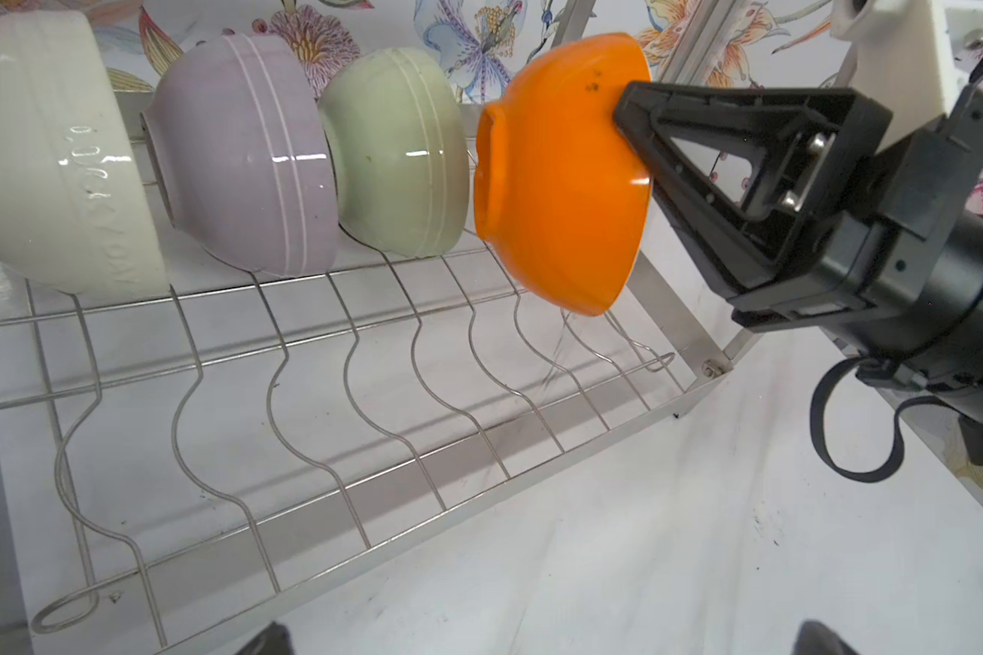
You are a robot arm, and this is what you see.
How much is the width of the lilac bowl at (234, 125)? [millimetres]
75 mm
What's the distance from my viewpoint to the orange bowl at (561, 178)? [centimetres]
19.7 cm
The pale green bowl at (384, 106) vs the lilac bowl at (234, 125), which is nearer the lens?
the lilac bowl
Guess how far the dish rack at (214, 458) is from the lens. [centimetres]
26.1 cm
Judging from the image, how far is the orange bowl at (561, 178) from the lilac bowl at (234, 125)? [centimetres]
14.8 cm
